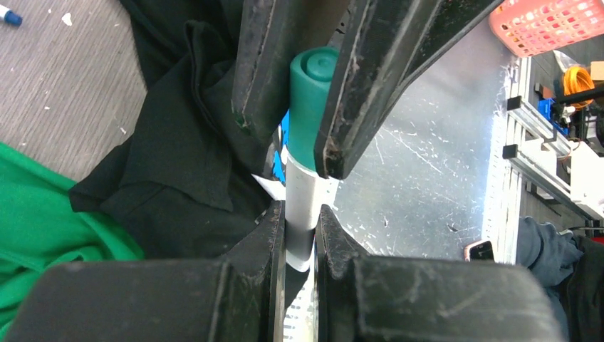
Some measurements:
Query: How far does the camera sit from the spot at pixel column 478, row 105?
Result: ~0.592 m
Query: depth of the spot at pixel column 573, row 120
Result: ~2.763 m
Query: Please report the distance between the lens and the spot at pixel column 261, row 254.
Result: ~0.082 m
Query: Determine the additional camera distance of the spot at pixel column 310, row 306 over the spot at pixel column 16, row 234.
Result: ~0.149 m
